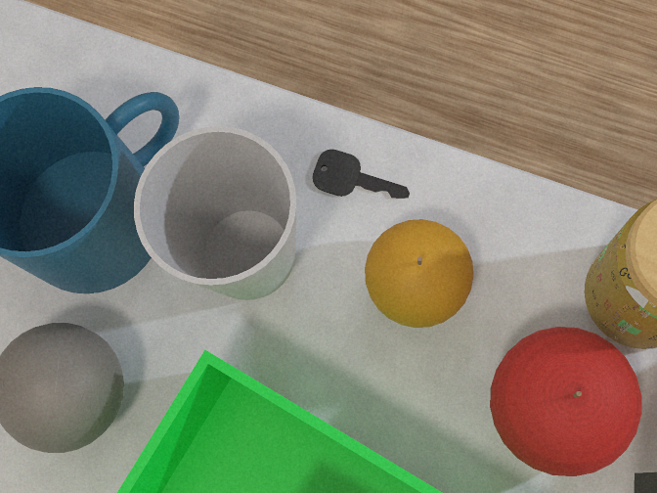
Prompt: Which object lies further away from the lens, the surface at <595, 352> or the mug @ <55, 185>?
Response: mug @ <55, 185>

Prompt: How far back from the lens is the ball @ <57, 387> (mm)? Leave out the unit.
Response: 535

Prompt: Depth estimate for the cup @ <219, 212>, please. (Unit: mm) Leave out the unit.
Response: 608

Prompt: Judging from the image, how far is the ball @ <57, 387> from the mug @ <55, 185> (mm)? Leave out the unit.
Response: 149

